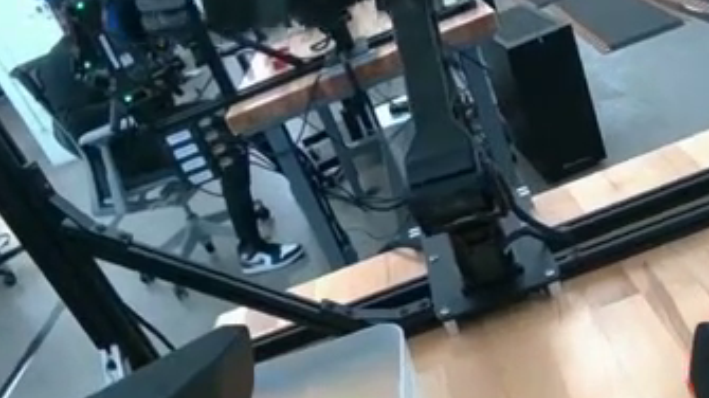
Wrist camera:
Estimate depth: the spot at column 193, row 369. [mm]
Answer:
85
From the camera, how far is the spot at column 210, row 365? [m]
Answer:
0.087
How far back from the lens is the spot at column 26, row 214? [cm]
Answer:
61.7
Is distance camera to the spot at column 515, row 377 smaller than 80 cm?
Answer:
yep
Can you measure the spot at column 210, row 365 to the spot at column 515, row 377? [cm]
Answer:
50.9
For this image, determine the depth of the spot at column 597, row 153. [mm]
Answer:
2538
